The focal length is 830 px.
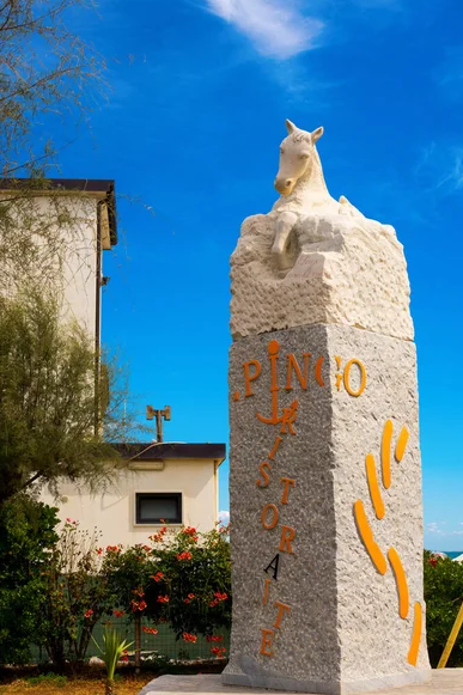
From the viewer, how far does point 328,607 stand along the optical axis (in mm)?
4420

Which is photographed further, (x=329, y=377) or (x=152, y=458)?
(x=152, y=458)

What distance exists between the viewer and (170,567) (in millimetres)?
9796

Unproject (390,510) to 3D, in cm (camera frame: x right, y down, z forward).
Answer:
(93, 95, 486)

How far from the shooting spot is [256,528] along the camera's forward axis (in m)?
4.80

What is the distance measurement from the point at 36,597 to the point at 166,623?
166cm

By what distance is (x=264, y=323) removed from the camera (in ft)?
16.4

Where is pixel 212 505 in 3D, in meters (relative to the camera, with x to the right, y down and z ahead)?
(-0.31, 2.56, 13.47)

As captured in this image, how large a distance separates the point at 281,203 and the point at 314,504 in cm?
198

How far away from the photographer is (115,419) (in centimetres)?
1029

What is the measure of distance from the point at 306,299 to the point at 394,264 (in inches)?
31.8

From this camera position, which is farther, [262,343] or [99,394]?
[99,394]

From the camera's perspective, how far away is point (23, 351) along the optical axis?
30.9 feet

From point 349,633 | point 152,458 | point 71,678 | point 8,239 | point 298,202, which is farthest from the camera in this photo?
point 152,458

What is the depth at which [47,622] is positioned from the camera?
9.45 m

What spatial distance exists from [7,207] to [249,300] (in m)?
2.57

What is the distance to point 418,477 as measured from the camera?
5121 mm

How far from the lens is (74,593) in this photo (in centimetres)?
971

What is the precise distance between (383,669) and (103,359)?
261 inches

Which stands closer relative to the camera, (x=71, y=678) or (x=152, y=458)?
(x=71, y=678)

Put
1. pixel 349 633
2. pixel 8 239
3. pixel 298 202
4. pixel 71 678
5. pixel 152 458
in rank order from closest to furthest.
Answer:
pixel 349 633
pixel 298 202
pixel 8 239
pixel 71 678
pixel 152 458

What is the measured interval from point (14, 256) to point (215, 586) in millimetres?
4923

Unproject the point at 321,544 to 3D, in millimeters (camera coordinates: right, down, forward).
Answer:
(484, 1064, 4484)
